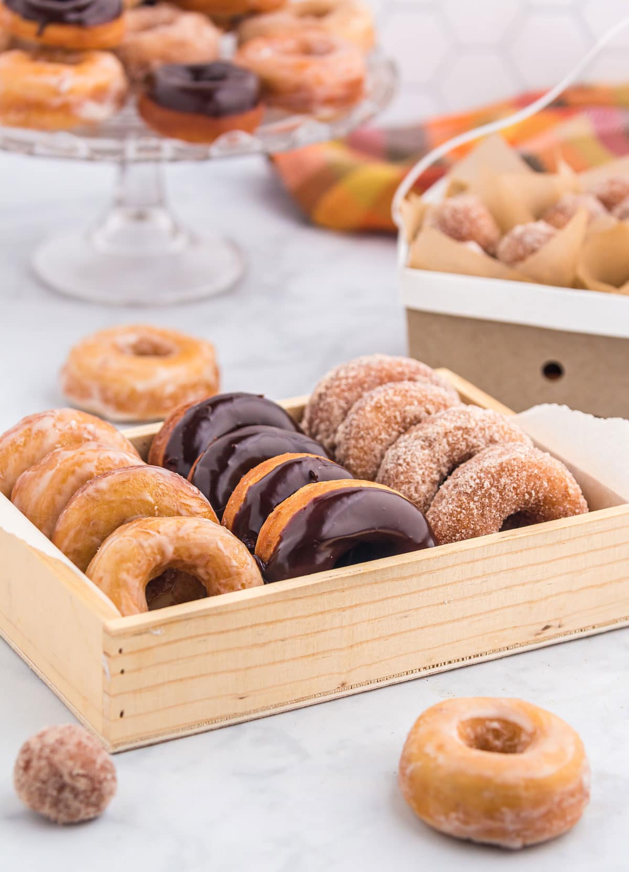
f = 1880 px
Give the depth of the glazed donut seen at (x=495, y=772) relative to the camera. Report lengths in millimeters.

The depth is 828 millimeters.

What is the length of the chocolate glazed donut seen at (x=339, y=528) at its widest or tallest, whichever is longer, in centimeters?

8.3 centimeters end to end.

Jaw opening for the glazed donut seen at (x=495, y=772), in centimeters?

Just about 8.4 centimeters.

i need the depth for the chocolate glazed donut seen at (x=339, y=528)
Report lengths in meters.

Approximately 0.920 meters.

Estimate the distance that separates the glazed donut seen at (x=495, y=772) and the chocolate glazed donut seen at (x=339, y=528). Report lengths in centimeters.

Looks like 15.3 centimeters.

